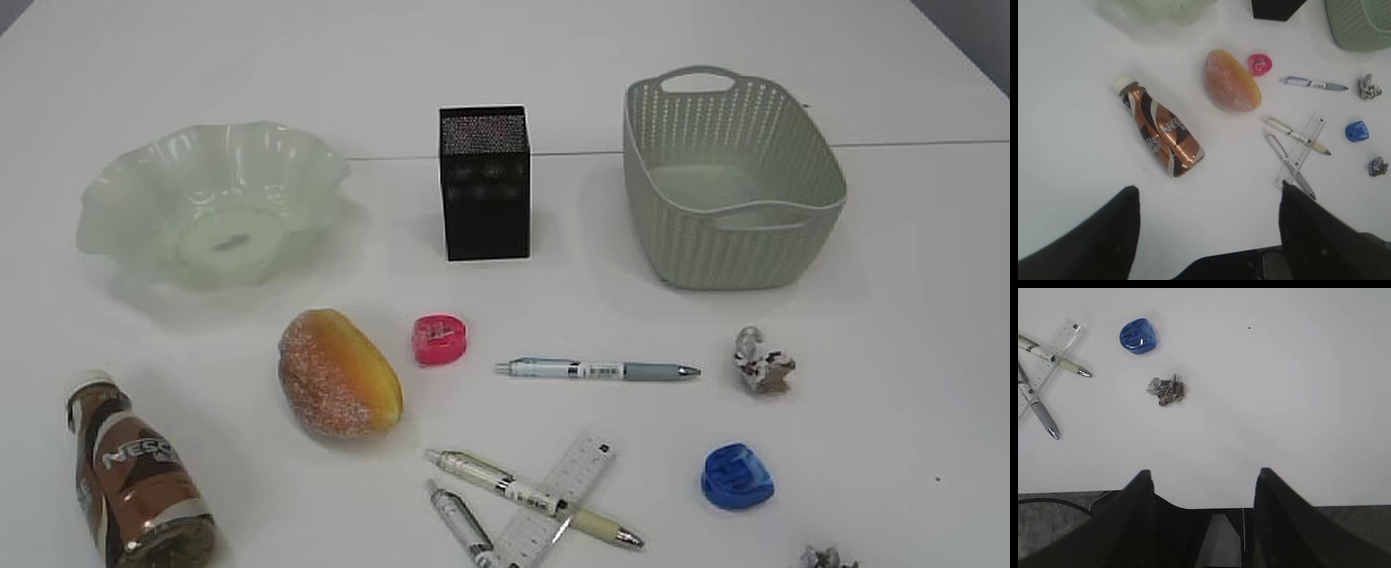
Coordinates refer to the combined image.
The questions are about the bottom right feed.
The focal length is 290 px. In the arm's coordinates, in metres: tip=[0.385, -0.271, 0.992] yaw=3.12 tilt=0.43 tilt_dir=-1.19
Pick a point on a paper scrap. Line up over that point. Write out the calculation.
Paper scrap: pixel (1166, 390)
Where the gripper would land: (1232, 433)
Error right in the image ≈ -0.074 m
Error up in the image ≈ 0.049 m
Image right, in the arm's axes = (cos(yaw), sin(yaw)) = (cos(3.12), sin(3.12)) = (-1.000, 0.022)
Image up, in the arm's axes = (-sin(yaw), cos(yaw)) = (-0.022, -1.000)
Move = error right × image right + error up × image up = -0.074 × (-1.000, 0.022) + 0.049 × (-0.022, -1.000) = (0.073, -0.051) m
New position = tip + move = (0.385, -0.271) + (0.073, -0.051) = (0.458, -0.322) m
Distance to move = √(0.073² + (-0.051)²) = 0.089 m
Lined up before the move (within 0.02 m)? 0.089 ≥ 0.02, so no
